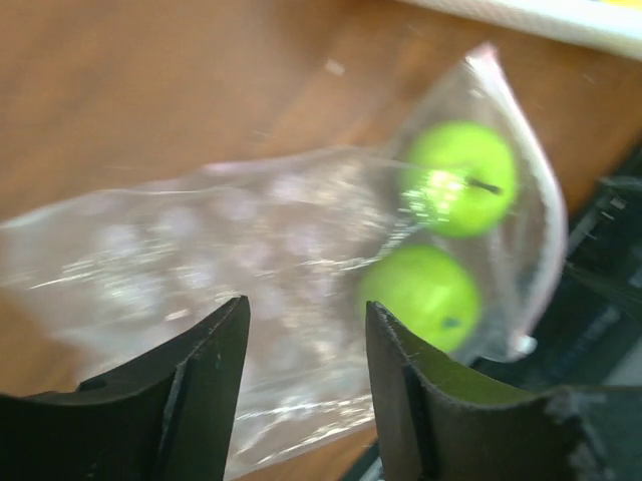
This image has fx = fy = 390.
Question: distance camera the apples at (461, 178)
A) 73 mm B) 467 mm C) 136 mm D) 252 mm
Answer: D

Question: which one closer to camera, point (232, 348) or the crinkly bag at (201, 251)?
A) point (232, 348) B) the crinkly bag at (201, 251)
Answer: A

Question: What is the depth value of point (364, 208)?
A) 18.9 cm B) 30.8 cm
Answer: B

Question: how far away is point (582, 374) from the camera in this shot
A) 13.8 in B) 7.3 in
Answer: A

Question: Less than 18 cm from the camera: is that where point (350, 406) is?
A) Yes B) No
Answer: B

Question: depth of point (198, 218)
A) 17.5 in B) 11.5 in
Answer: B

